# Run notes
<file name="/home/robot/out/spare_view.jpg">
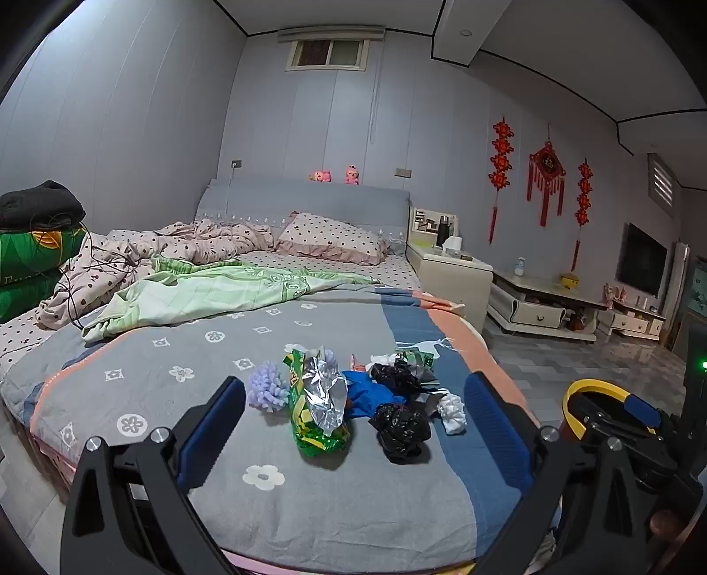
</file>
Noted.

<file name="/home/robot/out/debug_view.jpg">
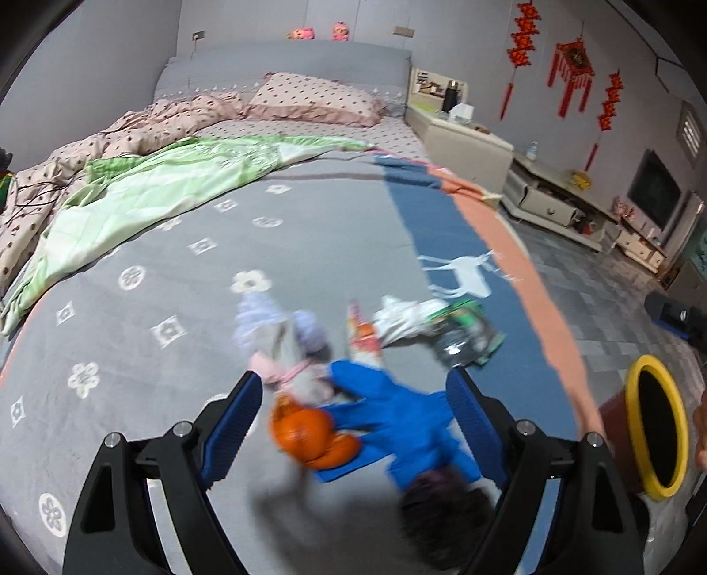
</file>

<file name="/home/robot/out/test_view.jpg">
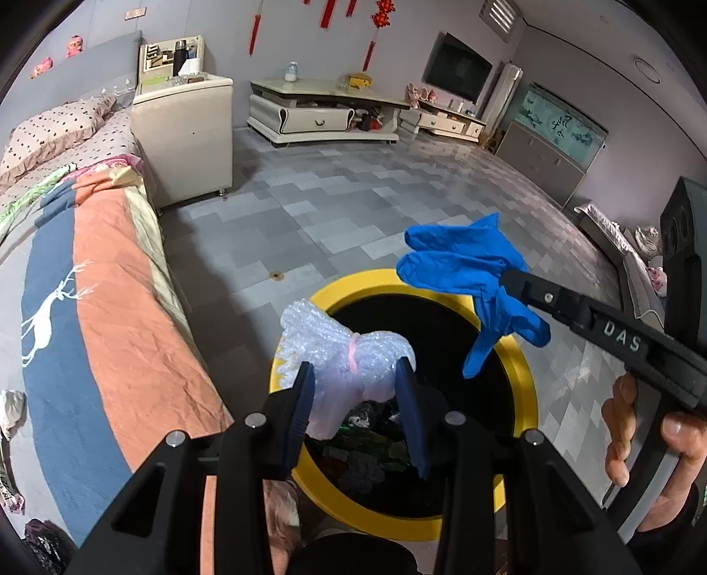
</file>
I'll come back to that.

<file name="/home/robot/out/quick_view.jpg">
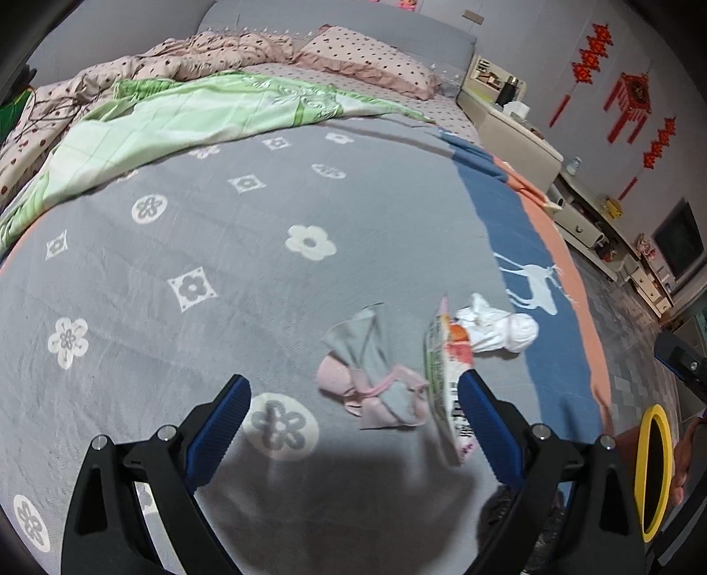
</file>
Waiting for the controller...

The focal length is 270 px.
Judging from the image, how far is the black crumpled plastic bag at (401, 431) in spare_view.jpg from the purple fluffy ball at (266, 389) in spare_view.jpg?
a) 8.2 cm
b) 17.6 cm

b

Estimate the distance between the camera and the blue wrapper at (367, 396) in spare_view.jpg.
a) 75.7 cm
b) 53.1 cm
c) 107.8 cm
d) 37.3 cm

d

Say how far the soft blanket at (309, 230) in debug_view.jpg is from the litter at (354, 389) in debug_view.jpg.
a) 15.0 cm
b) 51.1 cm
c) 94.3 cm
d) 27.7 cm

d

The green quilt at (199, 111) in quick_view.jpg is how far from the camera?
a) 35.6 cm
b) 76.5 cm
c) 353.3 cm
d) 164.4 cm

a

